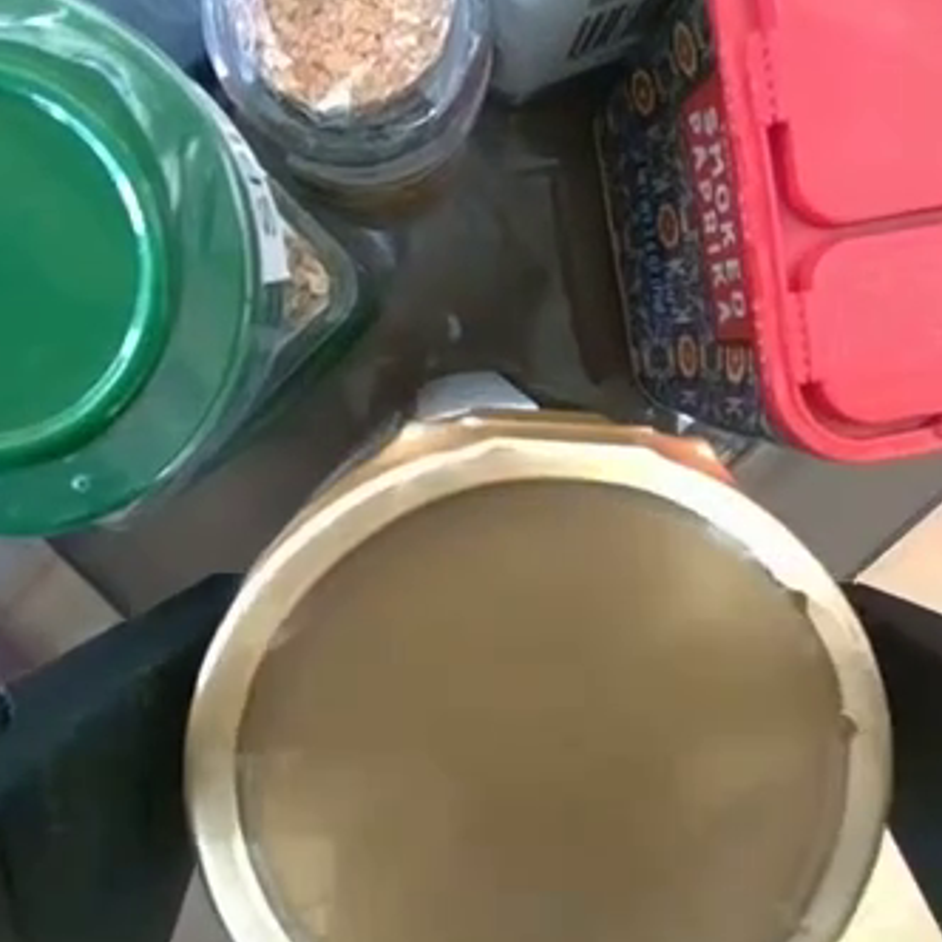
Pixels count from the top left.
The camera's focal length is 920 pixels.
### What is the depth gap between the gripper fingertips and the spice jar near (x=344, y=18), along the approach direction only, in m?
0.026 meters.

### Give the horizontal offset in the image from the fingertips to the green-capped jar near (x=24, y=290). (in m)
Left 0.045 meters.

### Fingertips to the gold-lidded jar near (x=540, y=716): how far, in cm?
3.0 centimeters.

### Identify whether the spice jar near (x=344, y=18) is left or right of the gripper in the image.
Left.

